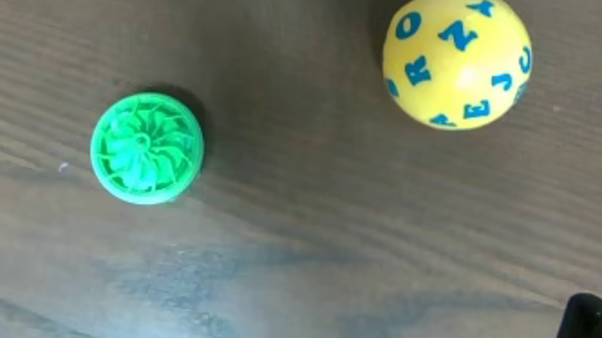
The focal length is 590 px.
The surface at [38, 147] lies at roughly 28.6 cm from the camera.
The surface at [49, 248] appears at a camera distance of 28.2 cm.
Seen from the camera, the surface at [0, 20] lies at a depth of 29.1 cm.
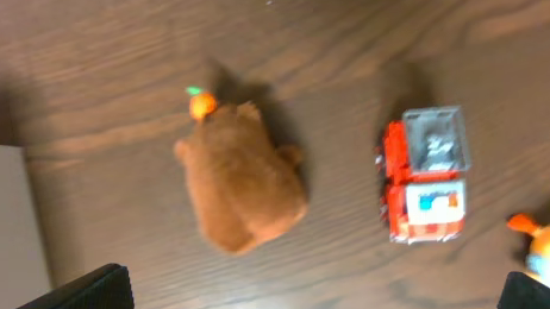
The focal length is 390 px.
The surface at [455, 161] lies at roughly 24.6 cm from the camera.
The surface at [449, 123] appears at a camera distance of 25.1 cm.
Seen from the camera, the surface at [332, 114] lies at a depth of 33.8 cm.
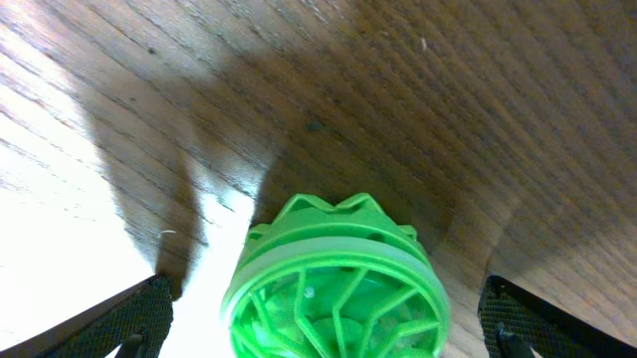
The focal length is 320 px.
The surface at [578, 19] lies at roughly 6.3 cm from the camera.
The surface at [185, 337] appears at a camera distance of 10.6 cm.
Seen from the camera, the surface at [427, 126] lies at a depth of 7.3 cm.
